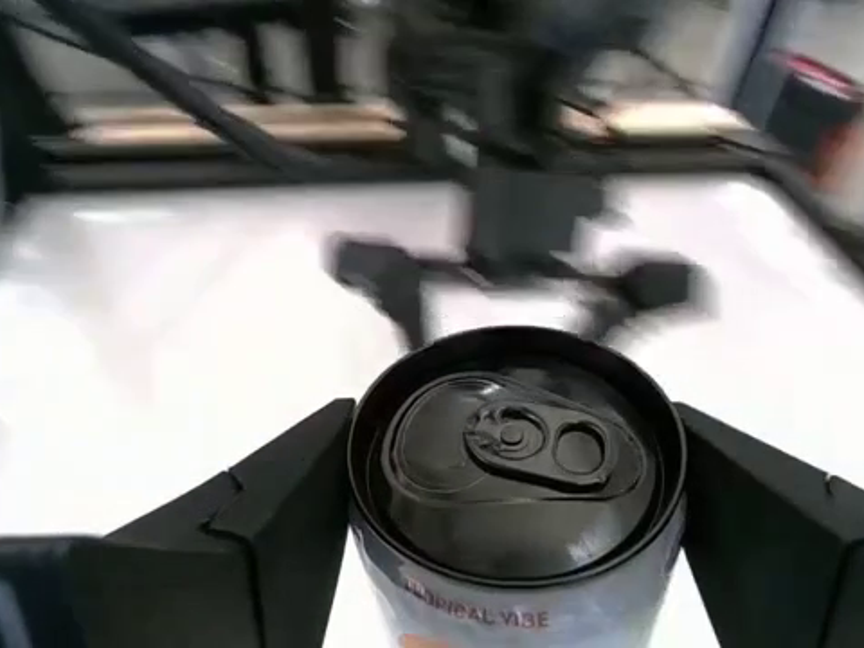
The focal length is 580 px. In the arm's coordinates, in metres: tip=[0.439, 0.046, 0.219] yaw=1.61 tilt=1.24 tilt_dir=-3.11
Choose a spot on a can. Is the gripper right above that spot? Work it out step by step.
Can: pixel (517, 458)
Going straight down, the gripper lands at: (512, 425)
Offset right in the image ≈ -0.002 m
Offset up in the image ≈ -0.014 m
Image right, in the arm's axes = (cos(yaw), sin(yaw)) = (cos(1.61), sin(1.61)) = (-0.039, 0.999)
Image up, in the arm's axes = (-sin(yaw), cos(yaw)) = (-0.999, -0.039)
Move = offset right * image right + offset up * image up = -0.002 * (-0.039, 0.999) + (-0.014) * (-0.999, -0.039) = (0.014, -0.001) m
Goal = tip + move = (0.439, 0.046) + (0.014, -0.001) = (0.453, 0.045) m
Length of the move = sqrt(0.014^2 + (-0.001)^2) = 0.014 m
Lined up (within 0.02 m)? 0.014 < 0.02, so yes
